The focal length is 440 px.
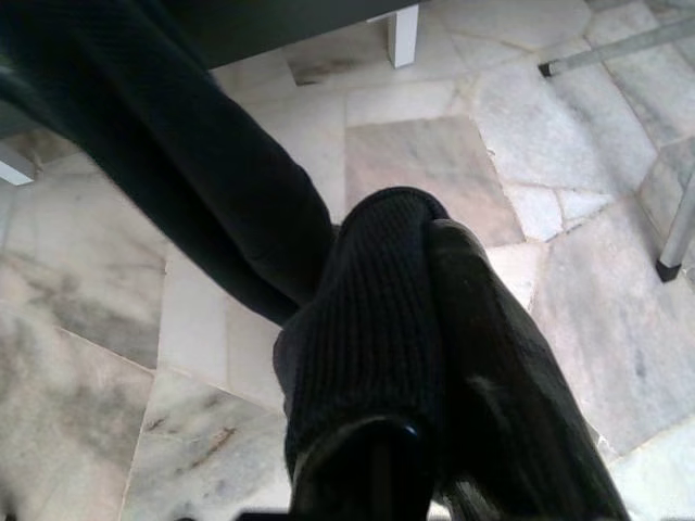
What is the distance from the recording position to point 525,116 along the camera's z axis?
0.769 meters

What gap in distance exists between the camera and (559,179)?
728 millimetres

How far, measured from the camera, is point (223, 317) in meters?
0.706

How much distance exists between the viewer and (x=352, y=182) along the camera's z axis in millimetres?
758

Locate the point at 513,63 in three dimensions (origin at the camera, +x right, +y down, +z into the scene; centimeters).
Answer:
(30.3, -35.1, 80.4)

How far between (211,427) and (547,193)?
64.6 centimetres

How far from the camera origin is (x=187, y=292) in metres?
0.725

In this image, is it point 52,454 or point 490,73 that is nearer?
point 52,454

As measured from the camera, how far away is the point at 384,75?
0.814 meters

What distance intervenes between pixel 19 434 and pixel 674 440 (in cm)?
96.4

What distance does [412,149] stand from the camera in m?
0.766

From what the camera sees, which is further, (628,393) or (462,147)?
(462,147)

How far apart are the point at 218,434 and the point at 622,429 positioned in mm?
577

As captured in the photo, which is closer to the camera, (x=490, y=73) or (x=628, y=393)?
(x=628, y=393)

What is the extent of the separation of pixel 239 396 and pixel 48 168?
1.869 ft

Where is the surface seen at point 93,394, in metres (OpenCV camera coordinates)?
(-0.400, 0.220, 0.691)

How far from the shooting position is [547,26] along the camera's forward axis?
0.823 m

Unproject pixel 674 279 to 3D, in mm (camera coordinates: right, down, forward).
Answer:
(494, 37, 662)

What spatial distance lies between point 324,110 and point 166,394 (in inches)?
21.64

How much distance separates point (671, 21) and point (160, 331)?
105.8 cm

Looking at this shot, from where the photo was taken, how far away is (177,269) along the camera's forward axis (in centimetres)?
74.0
